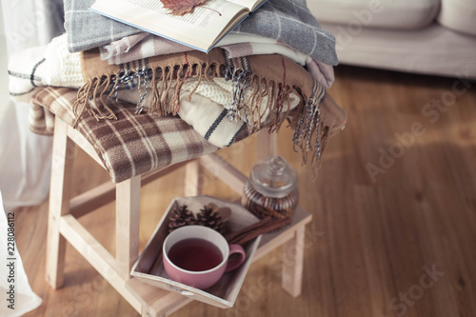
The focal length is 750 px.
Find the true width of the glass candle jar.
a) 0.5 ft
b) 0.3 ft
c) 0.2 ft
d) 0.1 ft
b
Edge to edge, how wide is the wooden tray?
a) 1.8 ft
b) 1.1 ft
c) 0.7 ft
c
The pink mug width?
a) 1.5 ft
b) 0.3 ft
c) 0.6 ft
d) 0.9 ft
b
